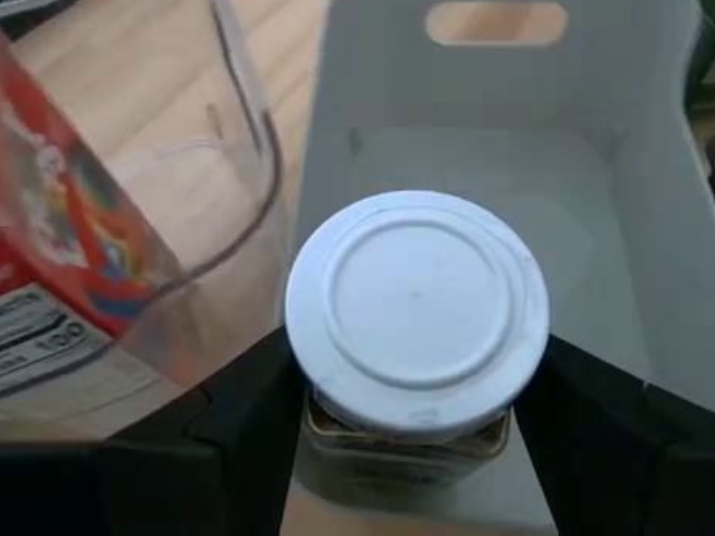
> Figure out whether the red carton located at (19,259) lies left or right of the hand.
left
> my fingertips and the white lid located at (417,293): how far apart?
3.0 centimetres
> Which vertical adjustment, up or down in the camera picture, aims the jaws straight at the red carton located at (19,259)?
up
